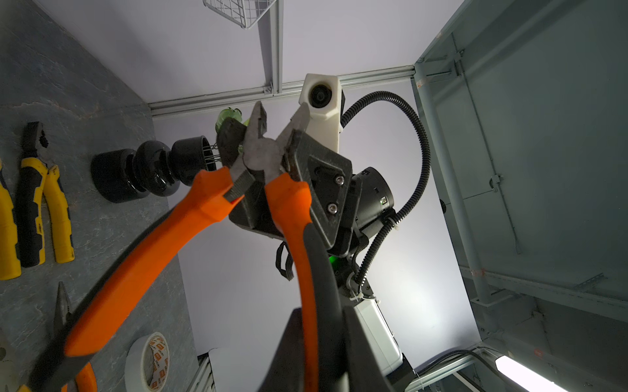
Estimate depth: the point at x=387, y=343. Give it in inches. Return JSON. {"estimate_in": 13.0}
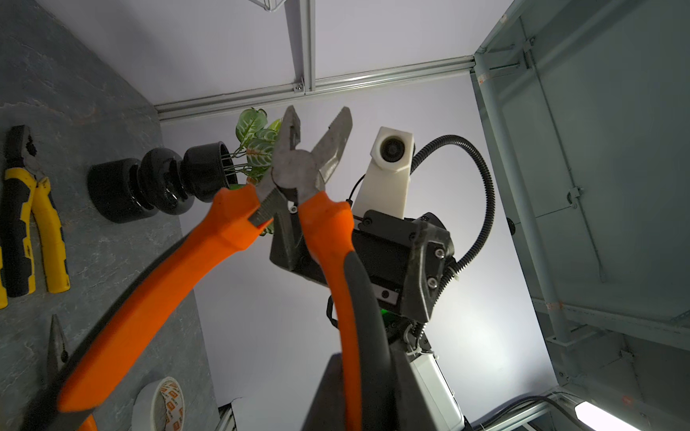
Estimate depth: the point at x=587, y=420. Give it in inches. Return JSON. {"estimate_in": 25.7}
